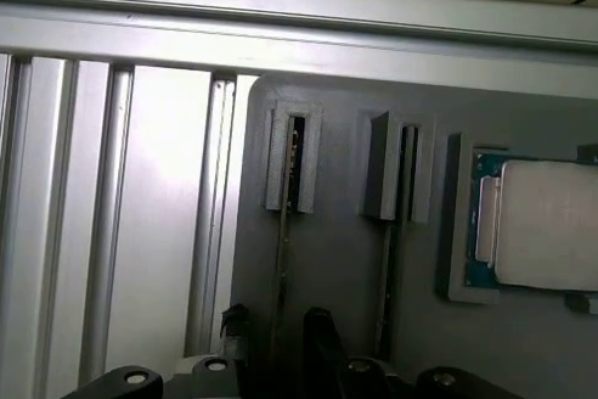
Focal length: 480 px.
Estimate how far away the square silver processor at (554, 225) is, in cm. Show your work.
True span ≈ 4.2 cm
Endpoints: (550, 289), (559, 161)
Apparent span = √((559 − 550)² + (289 − 161)²) = 128 px
Distance from the camera = focal length × true span ÷ apparent span = 480 × 4.2 ÷ 128 = 15.8 cm
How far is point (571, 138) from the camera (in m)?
0.170
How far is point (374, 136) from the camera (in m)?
0.167
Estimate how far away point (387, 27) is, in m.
0.178
